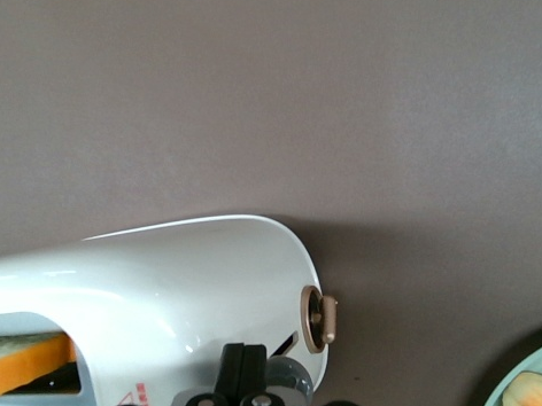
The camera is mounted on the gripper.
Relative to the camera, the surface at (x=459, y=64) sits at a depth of 10 in.
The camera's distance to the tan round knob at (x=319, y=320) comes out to 9 in.
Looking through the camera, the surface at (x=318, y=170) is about 12 in away.
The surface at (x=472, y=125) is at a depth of 10 in.
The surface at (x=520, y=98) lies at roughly 10 in from the camera.
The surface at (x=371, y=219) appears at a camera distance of 11 in.
